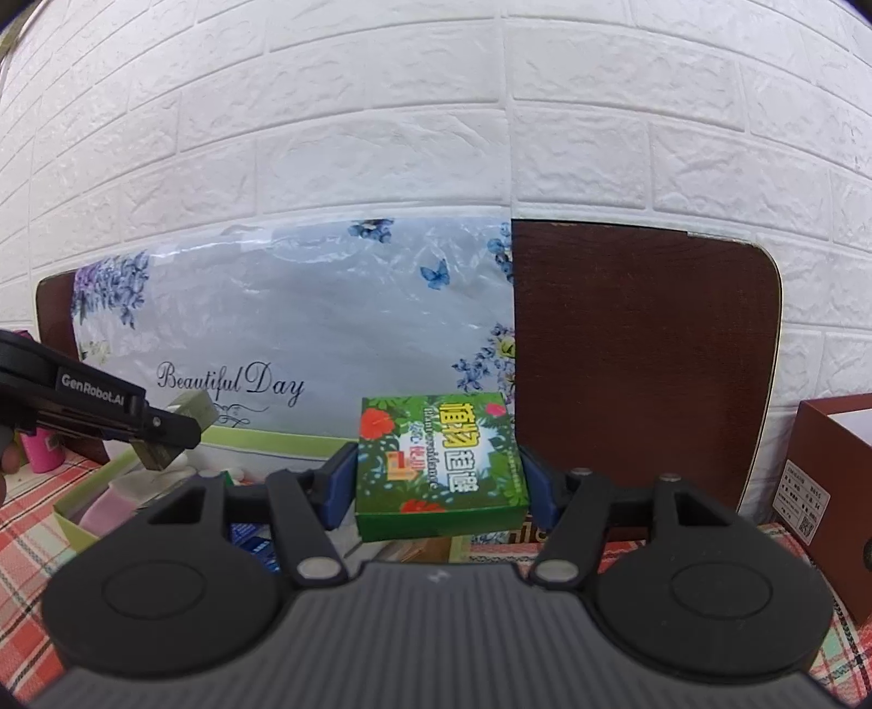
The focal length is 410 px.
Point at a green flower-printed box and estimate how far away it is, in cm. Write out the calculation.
Position in the image: (440, 468)
Endpoints: (357, 470), (519, 460)
Size in pixels = √((519 - 357)² + (470 - 460)²) = 162 px
Actual size ≈ 5.1 cm
Depth = focal length · actual size / size in pixels = 410 · 5.1 / 162 = 12.9 cm
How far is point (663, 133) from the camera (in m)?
0.229
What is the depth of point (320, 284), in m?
0.274
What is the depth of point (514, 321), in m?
0.261
